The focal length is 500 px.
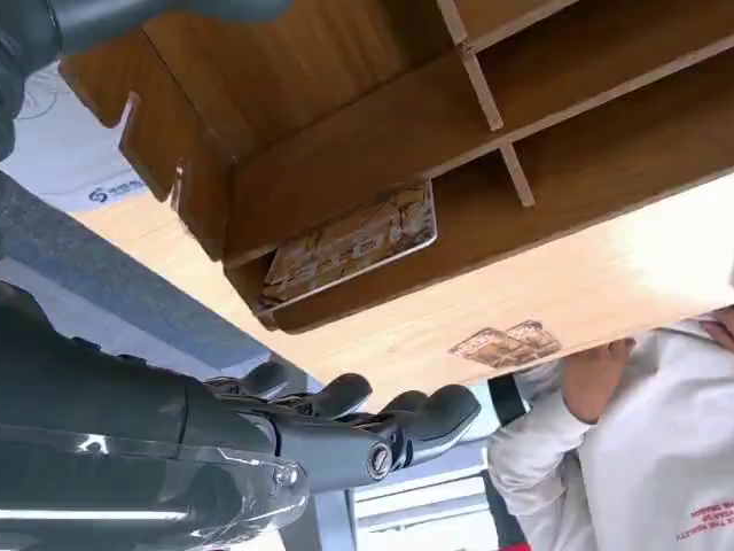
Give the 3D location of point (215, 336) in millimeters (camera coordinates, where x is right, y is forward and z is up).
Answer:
(-609, 1953, -246)

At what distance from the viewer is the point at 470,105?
0.159 meters

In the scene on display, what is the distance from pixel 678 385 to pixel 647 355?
0.063 m

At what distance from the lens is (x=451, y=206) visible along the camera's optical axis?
0.573 feet

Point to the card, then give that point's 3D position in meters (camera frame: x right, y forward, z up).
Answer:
(350, 243), at (-0.005, 0.144, 0.009)

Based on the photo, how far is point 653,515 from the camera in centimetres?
79.7

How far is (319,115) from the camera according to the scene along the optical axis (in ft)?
0.645

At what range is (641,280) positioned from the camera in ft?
1.517

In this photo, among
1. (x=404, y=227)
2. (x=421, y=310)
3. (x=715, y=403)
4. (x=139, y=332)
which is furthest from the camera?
(x=139, y=332)

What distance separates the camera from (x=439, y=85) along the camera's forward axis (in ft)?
0.565

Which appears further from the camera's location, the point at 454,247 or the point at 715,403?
the point at 715,403

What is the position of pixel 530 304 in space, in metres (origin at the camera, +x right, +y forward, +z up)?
(0.152, 0.473, -0.028)

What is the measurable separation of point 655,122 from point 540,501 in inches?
36.13

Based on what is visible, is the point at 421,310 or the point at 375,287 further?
the point at 421,310

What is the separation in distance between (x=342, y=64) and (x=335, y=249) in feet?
0.265

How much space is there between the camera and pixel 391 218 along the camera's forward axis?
14.5cm

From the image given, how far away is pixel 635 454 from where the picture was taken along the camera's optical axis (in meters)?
0.831

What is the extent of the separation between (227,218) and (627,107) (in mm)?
144
